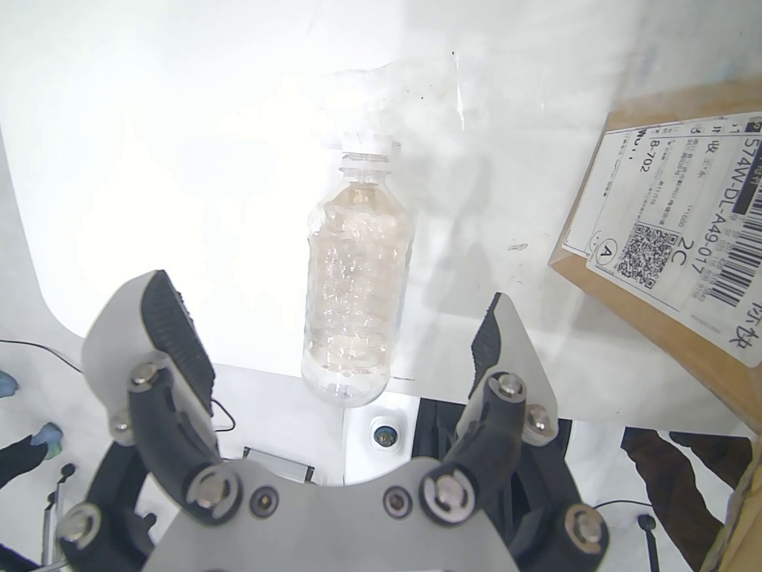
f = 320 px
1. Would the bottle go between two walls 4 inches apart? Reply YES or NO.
YES.
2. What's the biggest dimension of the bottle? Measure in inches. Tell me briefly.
The estimated length of the bottle is 7 inches.
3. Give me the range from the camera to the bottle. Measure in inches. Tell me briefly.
From the viewpoint of this photo, the bottle is 7 inches away.
